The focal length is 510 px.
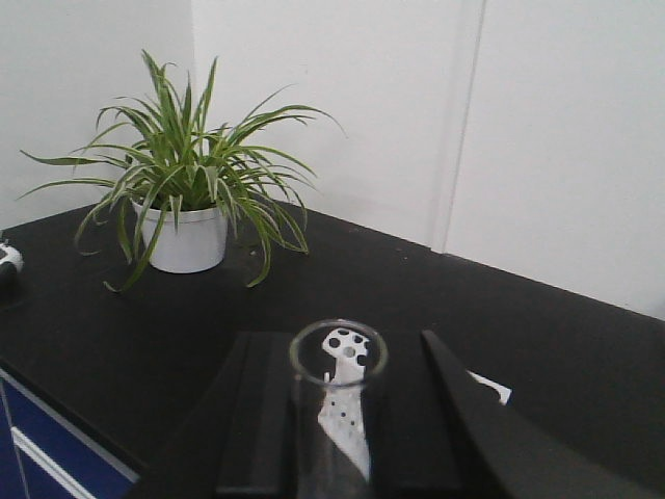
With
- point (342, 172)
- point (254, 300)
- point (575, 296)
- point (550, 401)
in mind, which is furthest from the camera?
point (342, 172)

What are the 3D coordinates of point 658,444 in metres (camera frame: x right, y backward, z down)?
(0.403, -0.640, 0.259)

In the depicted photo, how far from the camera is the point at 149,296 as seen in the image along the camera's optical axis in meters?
0.862

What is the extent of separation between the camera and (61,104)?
3.549 ft

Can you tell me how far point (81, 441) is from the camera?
0.690 metres

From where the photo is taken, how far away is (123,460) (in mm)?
576

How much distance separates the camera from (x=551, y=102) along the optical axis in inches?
35.69

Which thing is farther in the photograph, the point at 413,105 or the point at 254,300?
the point at 413,105

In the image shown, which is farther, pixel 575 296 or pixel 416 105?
pixel 416 105

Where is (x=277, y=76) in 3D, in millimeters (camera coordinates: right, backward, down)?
(-129, -1218, -375)

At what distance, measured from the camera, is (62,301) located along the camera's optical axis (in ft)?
2.725

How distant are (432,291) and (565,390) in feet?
0.945

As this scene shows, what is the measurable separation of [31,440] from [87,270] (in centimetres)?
28.6

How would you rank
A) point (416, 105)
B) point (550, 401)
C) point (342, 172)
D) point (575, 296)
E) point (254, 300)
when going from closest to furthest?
point (550, 401) → point (254, 300) → point (575, 296) → point (416, 105) → point (342, 172)

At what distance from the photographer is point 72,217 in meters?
1.137

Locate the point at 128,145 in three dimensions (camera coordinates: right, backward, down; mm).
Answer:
(-491, -1244, -217)

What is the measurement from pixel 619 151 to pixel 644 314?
0.299 meters

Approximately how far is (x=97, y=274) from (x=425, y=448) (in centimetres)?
93.8

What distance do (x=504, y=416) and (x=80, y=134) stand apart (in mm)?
1224

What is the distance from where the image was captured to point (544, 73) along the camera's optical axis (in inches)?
35.32

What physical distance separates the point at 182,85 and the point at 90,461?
93.9 centimetres

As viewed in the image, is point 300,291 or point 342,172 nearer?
point 300,291

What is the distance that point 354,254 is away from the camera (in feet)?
3.519
